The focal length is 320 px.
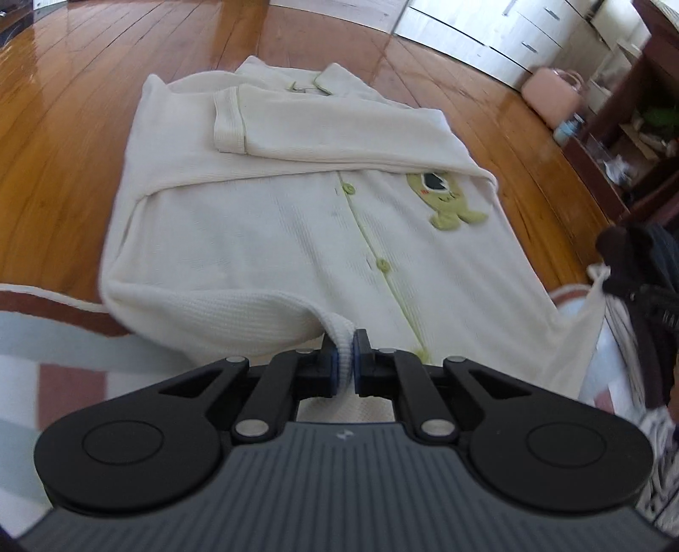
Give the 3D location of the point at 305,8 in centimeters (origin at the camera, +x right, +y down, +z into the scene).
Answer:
(-12.8, -85.6, 74.7)

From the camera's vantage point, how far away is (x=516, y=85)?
42.11 inches

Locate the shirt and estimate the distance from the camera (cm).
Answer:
(296, 237), 30.1 cm

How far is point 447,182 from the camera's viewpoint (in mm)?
420

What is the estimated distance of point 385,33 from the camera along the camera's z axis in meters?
0.85

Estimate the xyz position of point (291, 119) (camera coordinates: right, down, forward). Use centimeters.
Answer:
(-6.9, -20.0, 36.9)

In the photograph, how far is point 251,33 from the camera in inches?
21.60

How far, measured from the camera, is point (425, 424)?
6.3 cm

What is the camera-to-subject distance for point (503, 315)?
33.1 cm

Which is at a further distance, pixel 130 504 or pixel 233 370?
pixel 233 370

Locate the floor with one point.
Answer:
(63, 140)

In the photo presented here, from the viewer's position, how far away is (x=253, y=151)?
0.33 metres

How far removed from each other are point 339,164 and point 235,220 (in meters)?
0.15

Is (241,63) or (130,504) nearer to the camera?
(130,504)

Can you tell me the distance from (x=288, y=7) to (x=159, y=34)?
1.600 ft

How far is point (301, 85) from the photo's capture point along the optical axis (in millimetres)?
462

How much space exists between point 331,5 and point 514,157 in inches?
29.41

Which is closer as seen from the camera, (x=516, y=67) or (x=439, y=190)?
(x=439, y=190)

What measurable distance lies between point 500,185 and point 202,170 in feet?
1.70
